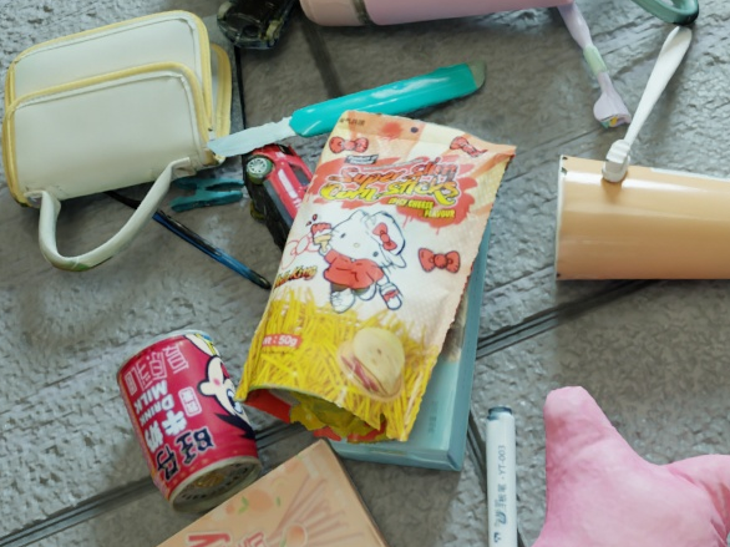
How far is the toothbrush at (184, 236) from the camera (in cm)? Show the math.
Edges: (114, 191), (271, 285)
Actual size across the view ≈ 13.1 cm
Size in the image = √((271 - 114)² + (285 - 191)²) = 183 px
Focal length ≈ 1140 px
Distance = focal length · actual size / size in the image = 1140 · 13.1 / 183 = 81.6 cm
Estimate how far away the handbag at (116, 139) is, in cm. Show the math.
Edges: (109, 24), (109, 259)
Actual size across the view ≈ 16.8 cm
Size in the image = 259 - 24 = 235 px
Distance = focal length · actual size / size in the image = 1140 · 16.8 / 235 = 81.5 cm
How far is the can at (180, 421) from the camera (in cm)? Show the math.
Edges: (156, 341), (223, 500)
Actual size across the view ≈ 10.7 cm
Size in the image = √((223 - 156)² + (500 - 341)²) = 173 px
Distance = focal length · actual size / size in the image = 1140 · 10.7 / 173 = 70.5 cm
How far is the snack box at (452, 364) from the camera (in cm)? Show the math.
Edges: (489, 233), (333, 449)
Actual size across the view ≈ 16.7 cm
Size in the image = √((489 - 333)² + (449 - 233)²) = 266 px
Distance = focal length · actual size / size in the image = 1140 · 16.7 / 266 = 71.6 cm
